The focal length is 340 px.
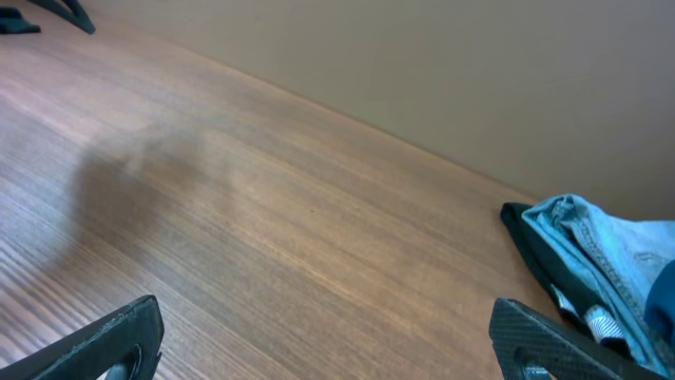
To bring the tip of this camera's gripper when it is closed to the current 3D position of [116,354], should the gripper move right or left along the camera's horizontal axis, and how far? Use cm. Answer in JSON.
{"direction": "left", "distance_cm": 4.8}

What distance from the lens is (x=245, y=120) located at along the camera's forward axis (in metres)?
0.536

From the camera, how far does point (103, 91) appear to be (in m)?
0.503

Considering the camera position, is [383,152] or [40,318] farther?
[383,152]

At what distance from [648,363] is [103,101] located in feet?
2.210

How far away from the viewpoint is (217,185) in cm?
39.1

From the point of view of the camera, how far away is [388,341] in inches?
11.11

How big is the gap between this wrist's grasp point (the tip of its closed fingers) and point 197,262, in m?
0.239

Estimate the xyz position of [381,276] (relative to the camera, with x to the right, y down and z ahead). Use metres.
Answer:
(0.047, 0.087, 0.340)

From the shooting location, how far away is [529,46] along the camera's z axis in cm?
47.6

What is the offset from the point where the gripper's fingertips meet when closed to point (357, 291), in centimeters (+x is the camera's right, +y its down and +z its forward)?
(2.1, 6.0, 22.2)

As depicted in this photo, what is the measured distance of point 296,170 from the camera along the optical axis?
0.456 meters

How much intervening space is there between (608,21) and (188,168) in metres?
0.550

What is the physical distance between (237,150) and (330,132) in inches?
6.81

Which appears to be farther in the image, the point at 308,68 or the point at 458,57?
the point at 308,68

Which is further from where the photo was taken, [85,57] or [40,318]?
[85,57]

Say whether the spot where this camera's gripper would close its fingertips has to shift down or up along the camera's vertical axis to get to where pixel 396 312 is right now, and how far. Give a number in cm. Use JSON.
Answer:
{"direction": "down", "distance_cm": 7.7}

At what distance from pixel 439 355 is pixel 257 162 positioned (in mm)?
305

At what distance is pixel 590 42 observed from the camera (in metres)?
0.444

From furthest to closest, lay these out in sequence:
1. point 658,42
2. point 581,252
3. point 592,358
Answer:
point 658,42, point 581,252, point 592,358

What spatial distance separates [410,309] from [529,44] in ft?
1.332

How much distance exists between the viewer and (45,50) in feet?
1.866

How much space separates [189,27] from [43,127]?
0.423 m

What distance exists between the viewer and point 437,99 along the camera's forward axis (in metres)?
0.567

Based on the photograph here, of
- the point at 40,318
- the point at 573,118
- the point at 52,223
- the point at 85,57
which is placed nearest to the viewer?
the point at 40,318

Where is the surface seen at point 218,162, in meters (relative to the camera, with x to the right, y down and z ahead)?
(-0.145, -0.033, 0.428)

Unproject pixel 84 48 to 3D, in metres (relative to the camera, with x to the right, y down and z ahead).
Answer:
(-0.454, -0.256, 0.616)
